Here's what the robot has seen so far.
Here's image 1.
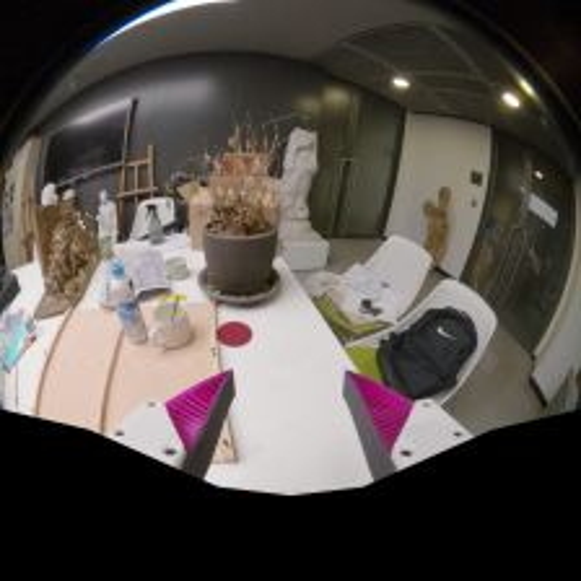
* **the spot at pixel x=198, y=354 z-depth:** 0.479 meters.
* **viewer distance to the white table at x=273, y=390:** 0.434 meters.
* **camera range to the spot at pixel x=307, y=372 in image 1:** 0.484 meters.
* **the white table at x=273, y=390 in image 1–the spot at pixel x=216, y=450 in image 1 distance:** 0.177 meters.
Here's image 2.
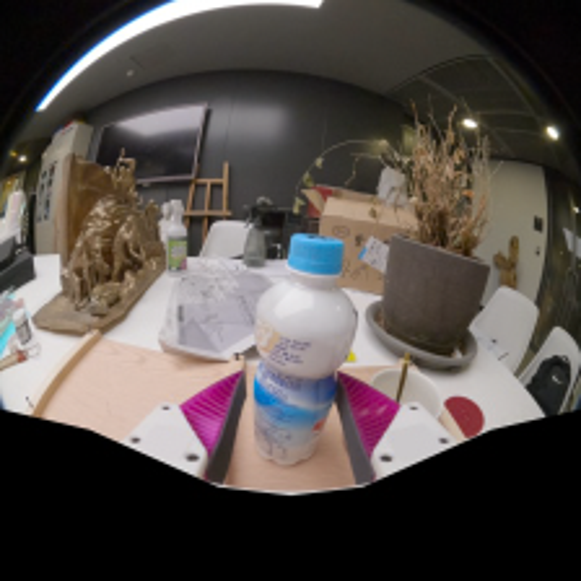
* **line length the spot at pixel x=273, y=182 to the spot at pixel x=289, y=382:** 2.361 meters.
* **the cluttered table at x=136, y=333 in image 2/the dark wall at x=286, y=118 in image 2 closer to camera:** The cluttered table.
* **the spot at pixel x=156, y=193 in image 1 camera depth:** 2.067 meters.
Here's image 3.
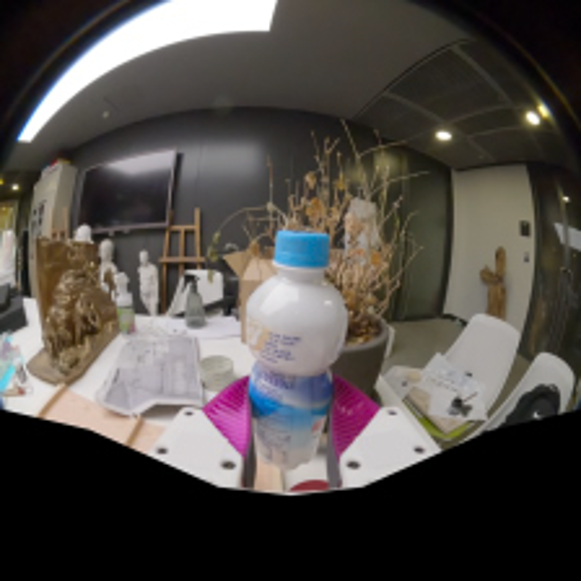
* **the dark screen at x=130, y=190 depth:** 1.881 meters.
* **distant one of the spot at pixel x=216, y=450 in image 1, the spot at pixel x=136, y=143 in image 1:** The spot at pixel x=136, y=143 in image 1.
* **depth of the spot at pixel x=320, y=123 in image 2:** 1.980 meters.
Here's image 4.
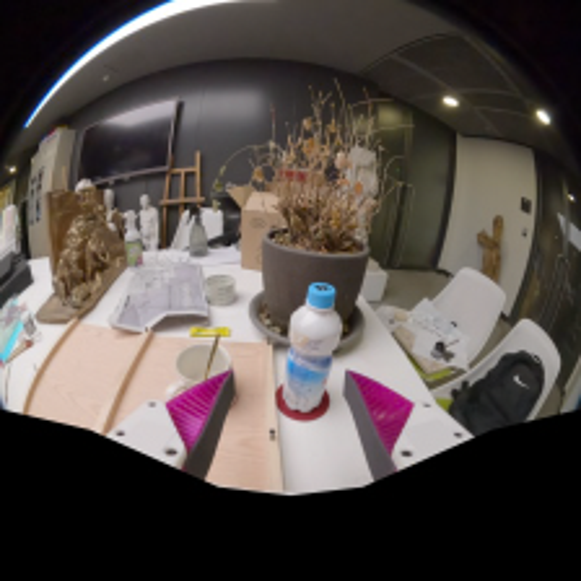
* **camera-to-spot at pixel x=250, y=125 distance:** 1.922 meters.
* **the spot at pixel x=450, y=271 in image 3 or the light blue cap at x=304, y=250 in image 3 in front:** The light blue cap at x=304, y=250 in image 3.
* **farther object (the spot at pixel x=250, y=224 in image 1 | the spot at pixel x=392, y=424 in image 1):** The spot at pixel x=250, y=224 in image 1.
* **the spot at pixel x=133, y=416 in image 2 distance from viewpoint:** 0.179 meters.
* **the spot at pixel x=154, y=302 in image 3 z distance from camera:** 2.054 meters.
